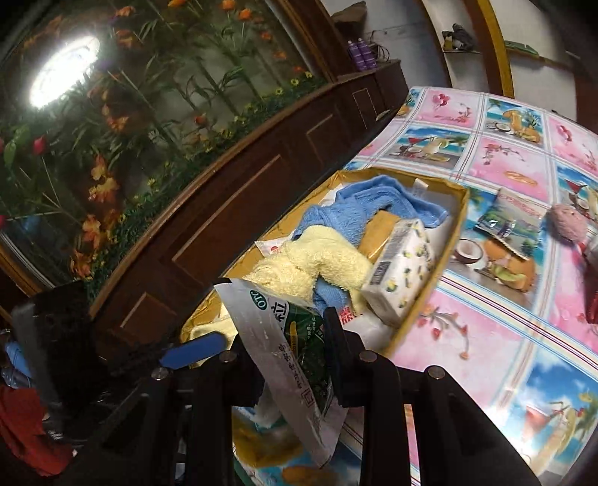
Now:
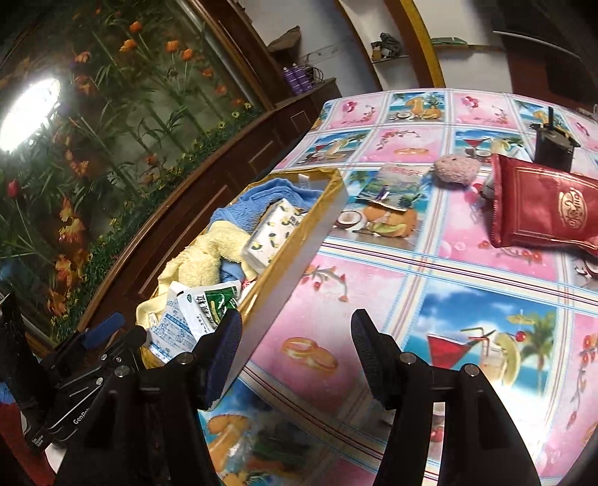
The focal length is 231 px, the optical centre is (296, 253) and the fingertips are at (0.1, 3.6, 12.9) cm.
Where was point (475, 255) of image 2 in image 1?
[574, 328]
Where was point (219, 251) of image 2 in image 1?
[322, 272]
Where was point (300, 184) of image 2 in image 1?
[412, 190]
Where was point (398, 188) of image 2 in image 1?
[519, 227]
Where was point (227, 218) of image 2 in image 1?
[331, 224]
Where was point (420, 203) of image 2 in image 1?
[537, 253]
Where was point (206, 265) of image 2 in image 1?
[303, 290]
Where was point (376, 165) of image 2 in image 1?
[488, 185]
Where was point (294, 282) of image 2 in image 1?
[412, 325]
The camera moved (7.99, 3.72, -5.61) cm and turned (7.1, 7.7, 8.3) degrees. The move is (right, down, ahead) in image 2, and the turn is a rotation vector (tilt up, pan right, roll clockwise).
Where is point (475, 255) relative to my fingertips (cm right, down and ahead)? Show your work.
In image 1: (574, 328)
Lens distortion: too large to triangulate
Estimated depth ≈ 14.9 cm
Right of the camera ≈ 14.9 cm
Down from the camera ≈ 0.1 cm
Offset = (right, down, depth) - fingertips = (14.9, 0.1, 14.9) - (0.1, 3.6, 12.9) = (14.8, -3.5, 2.0) cm
Would closing now pinch that exact spot? no
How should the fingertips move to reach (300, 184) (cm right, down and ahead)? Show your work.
In image 1: (412, 190)
Lens distortion: too large to triangulate
Estimated depth ≈ 29.5 cm
Right of the camera ≈ 0.5 cm
Down from the camera ≈ -9.1 cm
Offset = (right, down, depth) - fingertips = (0.5, -9.1, 29.5) - (0.1, 3.6, 12.9) = (0.4, -12.7, 16.6) cm
Would closing now pinch that exact spot? no
